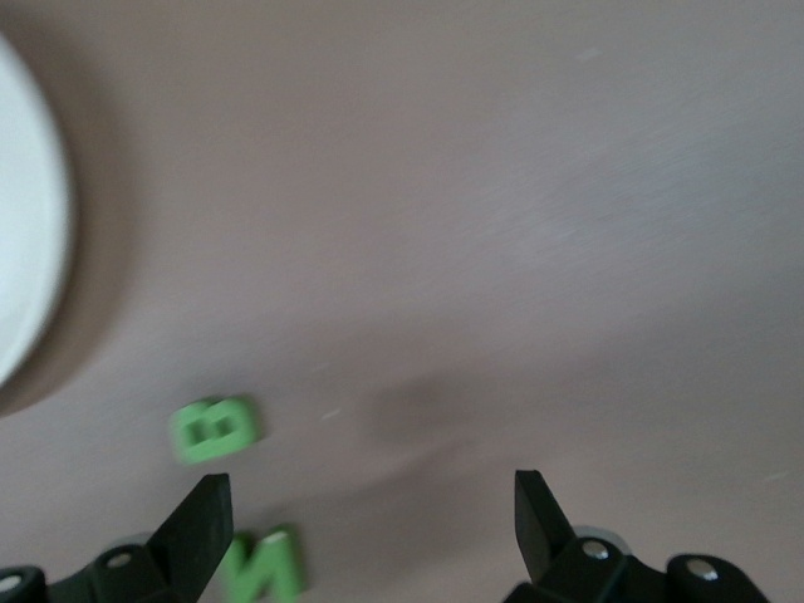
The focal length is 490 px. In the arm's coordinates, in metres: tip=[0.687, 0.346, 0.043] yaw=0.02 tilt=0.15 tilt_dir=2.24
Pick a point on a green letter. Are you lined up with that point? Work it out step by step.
Green letter: pixel (210, 430)
Going straight down, the gripper lands at: (388, 442)
Error right in the image ≈ -0.078 m
Error up in the image ≈ 0.007 m
Image right, in the arm's axes = (cos(yaw), sin(yaw)) = (cos(0.02), sin(0.02)) = (1.000, 0.020)
Image up, in the arm's axes = (-sin(yaw), cos(yaw)) = (-0.020, 1.000)
Move = error right × image right + error up × image up = -0.078 × (1.000, 0.020) + 0.007 × (-0.020, 1.000) = (-0.078, 0.005) m
New position = tip + move = (0.687, 0.346) + (-0.078, 0.005) = (0.609, 0.351) m
Distance to move = √((-0.078)² + 0.005²) = 0.078 m
Lined up (within 0.02 m)? 0.078 ≥ 0.02, so no
